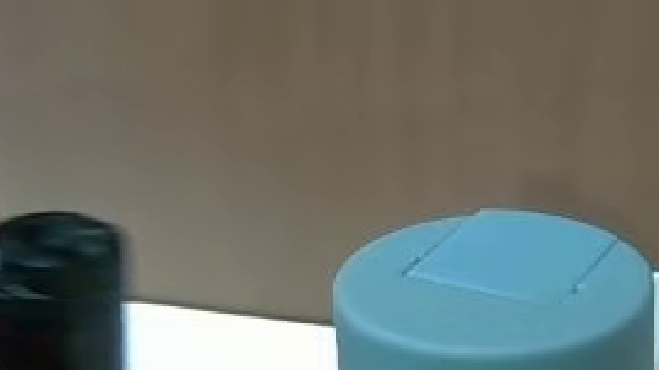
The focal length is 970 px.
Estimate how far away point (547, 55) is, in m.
0.44
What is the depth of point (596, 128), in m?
0.45
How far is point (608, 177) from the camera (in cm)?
46.3
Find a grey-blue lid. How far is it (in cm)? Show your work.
Position in the image: (493, 332)
Edges: (339, 345), (652, 345)
Size in the image = 652 - 339 = 313 px
True size ≈ 4.2 cm
Depth = focal length · true size / size in the image = 970 · 4.2 / 313 = 13.0 cm
